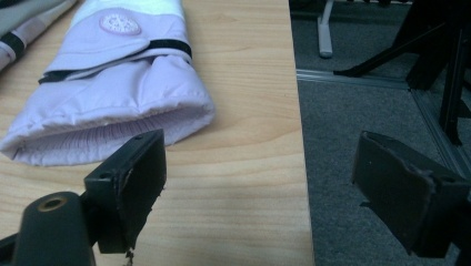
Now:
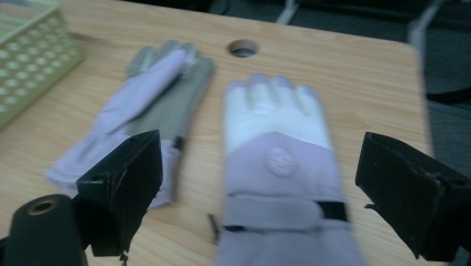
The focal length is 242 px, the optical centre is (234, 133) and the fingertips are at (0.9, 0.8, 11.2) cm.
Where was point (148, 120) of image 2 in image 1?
out of view
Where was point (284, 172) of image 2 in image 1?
[123, 30]
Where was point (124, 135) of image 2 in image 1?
out of view
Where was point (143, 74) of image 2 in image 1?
out of view
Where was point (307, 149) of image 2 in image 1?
[155, 18]
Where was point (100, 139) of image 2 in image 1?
out of view
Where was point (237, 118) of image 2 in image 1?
[83, 8]
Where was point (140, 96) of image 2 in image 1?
out of view
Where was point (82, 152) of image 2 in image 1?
out of view
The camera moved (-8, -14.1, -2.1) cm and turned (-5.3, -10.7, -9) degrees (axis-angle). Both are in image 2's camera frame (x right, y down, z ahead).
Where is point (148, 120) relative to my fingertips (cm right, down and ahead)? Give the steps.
Match in image 1: out of view, so can't triangulate
Estimated depth ≈ 26.6 cm
Right of the camera = (x − centre x) × depth / focal length = (148 − 234) × 26.6 / 242 = -9.5 cm
Down from the camera = (y − centre y) × depth / focal length = (120 − 133) × 26.6 / 242 = -1.4 cm
Offset = (right, down, depth) − fingertips = (-9.5, -1.4, 26.6) − (0.9, 0.8, 11.2) = (-10.4, -2.2, 15.4) cm
Is that point where the fingertips would close? no
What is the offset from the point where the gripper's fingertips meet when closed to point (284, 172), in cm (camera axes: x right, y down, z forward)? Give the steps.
Match in image 1: (123, 30)
Lens distortion: small
With the camera's turn undone = (123, 30) rotated by (5.3, 10.7, 9) degrees = (188, -3)
Parallax in y = -3 − 172 = -175 px
Pixels from centre = -3 − 133 = -136 px
Depth = (focal length × move down − pixels from centre × move ahead) / parallax = (242 × (-14.1) − (-136) × (-2.1)) / (-175) = (-3412.2 − 285.6) / (-175) = -3697.8 / (-175) = 21.1 cm
Right of the camera = (x − centre x) × depth / focal length = (284 − 234) × 21.1 / 242 = 4.4 cm
Down from the camera = (y − centre y) × depth / focal length = (172 − 133) × 21.1 / 242 = 3.4 cm
Offset = (right, down, depth) − fingertips = (4.4, 3.4, 21.1) − (0.9, 0.8, 11.2) = (3.5, 2.6, 9.9) cm
Is that point where the fingertips would close? no
